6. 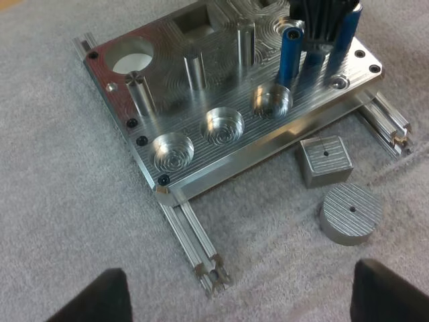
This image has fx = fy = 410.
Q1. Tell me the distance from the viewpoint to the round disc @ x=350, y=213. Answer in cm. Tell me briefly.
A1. Around 34.1cm.

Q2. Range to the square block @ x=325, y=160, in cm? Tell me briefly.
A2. Maybe 36.1cm.

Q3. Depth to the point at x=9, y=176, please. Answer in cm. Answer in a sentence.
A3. The depth is 40.5cm.

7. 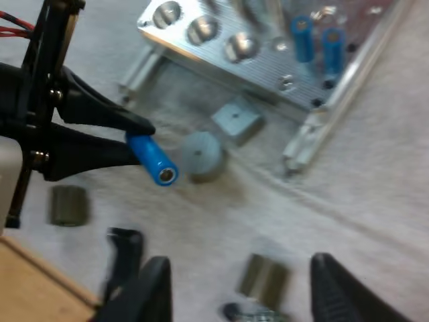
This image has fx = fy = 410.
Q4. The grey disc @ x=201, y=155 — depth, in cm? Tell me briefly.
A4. 43.0cm from the camera.

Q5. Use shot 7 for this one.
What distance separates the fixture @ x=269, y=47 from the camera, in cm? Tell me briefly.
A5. Around 42.1cm.

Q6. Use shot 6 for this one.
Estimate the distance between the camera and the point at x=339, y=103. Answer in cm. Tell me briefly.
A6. About 36.4cm from the camera.

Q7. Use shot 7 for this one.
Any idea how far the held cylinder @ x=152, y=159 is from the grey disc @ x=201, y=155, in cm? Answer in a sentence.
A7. The distance is about 14.0cm.

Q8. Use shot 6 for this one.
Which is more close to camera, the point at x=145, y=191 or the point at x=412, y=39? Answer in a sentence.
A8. That would be the point at x=145, y=191.

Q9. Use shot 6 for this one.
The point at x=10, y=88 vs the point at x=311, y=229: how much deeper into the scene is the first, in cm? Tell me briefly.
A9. Just about 9.2cm.

